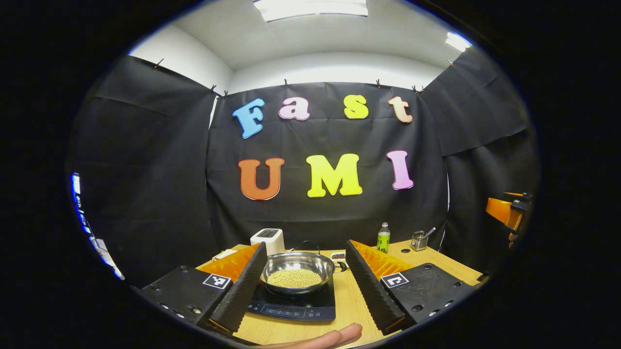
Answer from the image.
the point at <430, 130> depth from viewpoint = 95.6 cm.
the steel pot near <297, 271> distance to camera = 46.6 cm.
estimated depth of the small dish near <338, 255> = 69.0 cm.
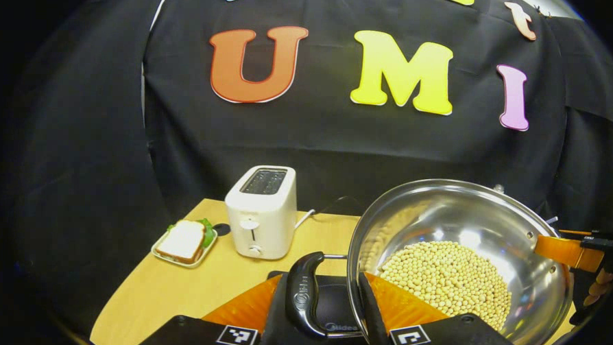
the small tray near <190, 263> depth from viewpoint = 36.6 cm.
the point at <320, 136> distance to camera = 66.6 cm.
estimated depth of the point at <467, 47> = 50.5 cm.
